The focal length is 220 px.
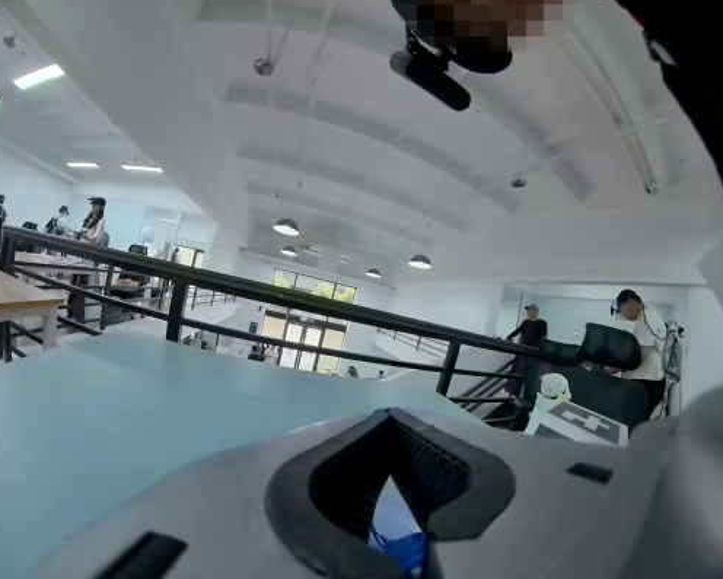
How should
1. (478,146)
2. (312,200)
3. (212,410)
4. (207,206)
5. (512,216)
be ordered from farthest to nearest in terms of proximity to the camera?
(312,200) → (512,216) → (207,206) → (478,146) → (212,410)

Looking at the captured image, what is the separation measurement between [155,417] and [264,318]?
770.2 cm

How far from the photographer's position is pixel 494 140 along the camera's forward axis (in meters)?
2.757

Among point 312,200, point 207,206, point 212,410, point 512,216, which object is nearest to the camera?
point 212,410

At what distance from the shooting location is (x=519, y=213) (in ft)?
14.081

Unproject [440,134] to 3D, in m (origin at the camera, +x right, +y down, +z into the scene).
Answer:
(1.290, -2.445, 3.026)

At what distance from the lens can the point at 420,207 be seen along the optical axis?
5114mm

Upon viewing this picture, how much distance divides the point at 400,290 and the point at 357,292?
145.9 centimetres

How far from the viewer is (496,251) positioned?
4.709 meters

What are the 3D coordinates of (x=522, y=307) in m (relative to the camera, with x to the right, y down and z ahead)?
(4.021, 0.386, 4.854)

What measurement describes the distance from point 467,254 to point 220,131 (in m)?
6.068

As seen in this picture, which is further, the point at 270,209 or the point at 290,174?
the point at 270,209

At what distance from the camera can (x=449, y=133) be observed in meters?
2.936

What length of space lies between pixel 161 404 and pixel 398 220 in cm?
617.4

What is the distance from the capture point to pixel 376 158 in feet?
12.774

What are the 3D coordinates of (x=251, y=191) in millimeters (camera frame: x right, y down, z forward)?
(-2870, -2653, 5148)

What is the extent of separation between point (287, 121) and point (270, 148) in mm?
972

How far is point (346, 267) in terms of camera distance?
732.1 cm

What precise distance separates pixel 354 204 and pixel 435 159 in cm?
248.4

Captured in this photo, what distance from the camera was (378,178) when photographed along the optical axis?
4.553 m

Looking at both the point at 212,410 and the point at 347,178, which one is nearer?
the point at 212,410

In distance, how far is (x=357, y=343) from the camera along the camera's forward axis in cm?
702.4

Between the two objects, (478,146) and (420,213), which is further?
(420,213)
